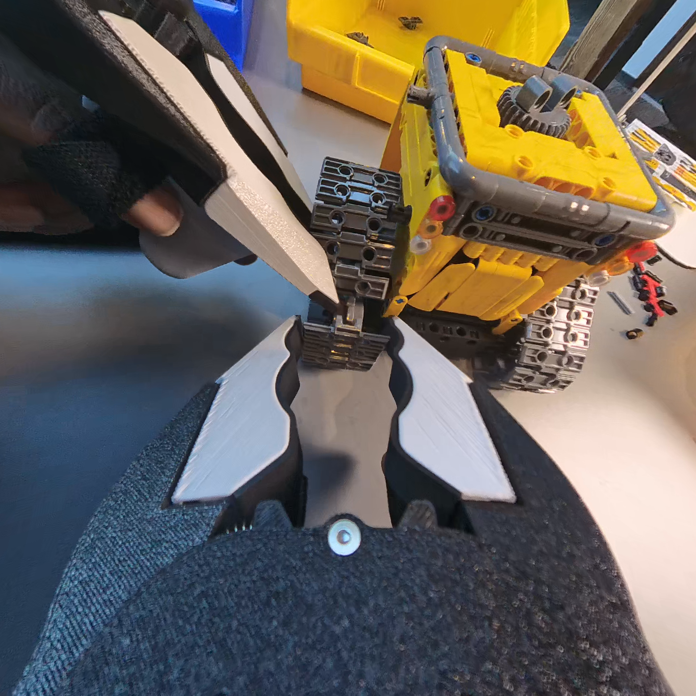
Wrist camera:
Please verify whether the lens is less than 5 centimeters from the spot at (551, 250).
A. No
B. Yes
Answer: A
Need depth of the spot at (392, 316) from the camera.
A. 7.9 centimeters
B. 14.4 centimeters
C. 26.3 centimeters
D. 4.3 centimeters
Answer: B
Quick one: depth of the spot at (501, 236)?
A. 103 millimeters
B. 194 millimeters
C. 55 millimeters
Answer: A
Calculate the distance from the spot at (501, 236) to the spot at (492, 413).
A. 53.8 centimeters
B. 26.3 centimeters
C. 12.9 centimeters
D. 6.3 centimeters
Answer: D
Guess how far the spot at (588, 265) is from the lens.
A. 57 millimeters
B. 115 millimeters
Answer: B
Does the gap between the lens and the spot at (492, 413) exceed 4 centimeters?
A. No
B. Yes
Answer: B
